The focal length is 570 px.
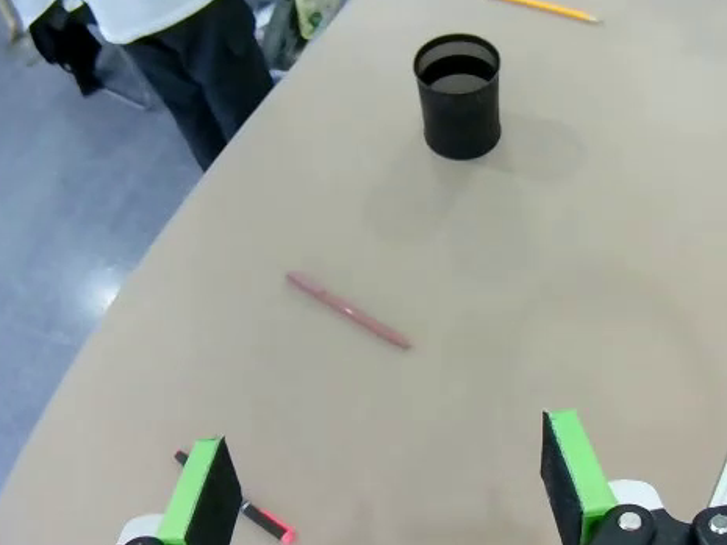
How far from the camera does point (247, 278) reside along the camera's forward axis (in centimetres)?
55.8

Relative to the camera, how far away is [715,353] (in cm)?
43.0

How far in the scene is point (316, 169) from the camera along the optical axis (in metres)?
0.600

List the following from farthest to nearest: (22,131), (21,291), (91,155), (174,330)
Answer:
(22,131), (91,155), (21,291), (174,330)

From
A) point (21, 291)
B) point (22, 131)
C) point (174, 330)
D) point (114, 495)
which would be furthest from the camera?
point (22, 131)

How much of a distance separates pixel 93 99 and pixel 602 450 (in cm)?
248.8

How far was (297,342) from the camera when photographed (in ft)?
1.695

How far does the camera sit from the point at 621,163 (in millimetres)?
531

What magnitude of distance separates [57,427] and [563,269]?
538 mm

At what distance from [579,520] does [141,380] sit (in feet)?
1.663

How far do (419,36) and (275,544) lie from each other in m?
0.587

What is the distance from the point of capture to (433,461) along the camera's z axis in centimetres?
44.6

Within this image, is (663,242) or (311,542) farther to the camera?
(663,242)

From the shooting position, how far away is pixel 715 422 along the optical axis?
0.405m

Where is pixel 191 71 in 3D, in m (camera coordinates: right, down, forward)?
(-0.366, -0.429, 1.118)

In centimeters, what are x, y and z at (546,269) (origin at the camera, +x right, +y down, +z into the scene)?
(16.6, -0.3, 49.9)

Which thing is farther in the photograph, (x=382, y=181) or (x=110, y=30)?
(x=110, y=30)

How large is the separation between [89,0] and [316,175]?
724 mm

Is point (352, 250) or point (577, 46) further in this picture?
point (577, 46)

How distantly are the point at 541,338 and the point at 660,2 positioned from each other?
1.654 ft

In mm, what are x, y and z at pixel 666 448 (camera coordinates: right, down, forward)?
(250, 145, 407)

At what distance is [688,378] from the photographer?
427mm

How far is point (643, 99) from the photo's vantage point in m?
0.560
